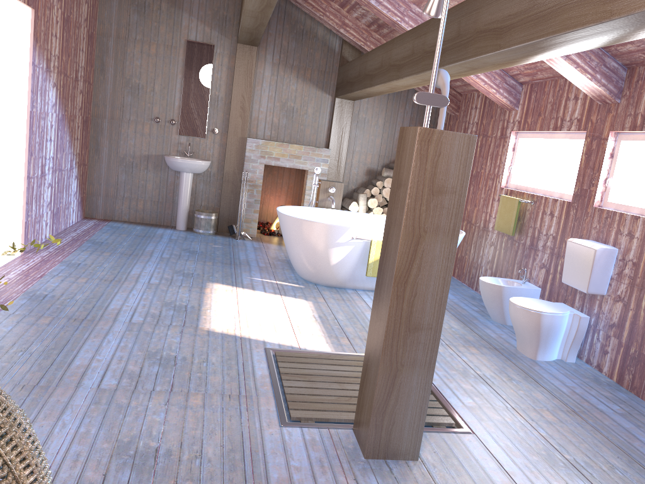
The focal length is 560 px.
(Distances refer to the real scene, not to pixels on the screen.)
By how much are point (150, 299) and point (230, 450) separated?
2155 millimetres

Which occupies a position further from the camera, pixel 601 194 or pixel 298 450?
pixel 601 194

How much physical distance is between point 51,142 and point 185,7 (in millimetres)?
2609

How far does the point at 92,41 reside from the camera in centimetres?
678

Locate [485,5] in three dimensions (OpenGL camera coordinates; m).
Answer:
(0.96, 1.39, -3.28)

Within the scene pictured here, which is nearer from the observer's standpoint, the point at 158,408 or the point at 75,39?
the point at 158,408

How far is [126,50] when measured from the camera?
701 centimetres

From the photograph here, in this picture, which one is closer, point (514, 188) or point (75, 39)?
point (514, 188)

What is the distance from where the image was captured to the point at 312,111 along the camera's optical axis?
756 cm

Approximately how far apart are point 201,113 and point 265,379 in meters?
4.94

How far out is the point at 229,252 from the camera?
6.39 meters

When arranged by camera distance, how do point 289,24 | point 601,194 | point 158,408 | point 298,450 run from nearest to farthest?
point 298,450, point 158,408, point 601,194, point 289,24

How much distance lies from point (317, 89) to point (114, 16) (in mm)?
2684

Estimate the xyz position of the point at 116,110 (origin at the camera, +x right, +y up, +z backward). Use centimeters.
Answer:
(-263, 168, -713)

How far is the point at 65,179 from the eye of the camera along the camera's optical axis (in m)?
6.26

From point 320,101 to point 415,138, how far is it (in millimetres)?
5487

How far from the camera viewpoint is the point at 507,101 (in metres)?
5.64

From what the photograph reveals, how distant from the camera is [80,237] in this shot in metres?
6.13

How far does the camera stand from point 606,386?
12.6ft

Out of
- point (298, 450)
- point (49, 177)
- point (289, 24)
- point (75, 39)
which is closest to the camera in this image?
point (298, 450)

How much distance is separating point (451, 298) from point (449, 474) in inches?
131

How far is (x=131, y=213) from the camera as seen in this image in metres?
7.41

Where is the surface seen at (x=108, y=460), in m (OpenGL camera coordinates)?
(-0.86, -0.88, -2.24)
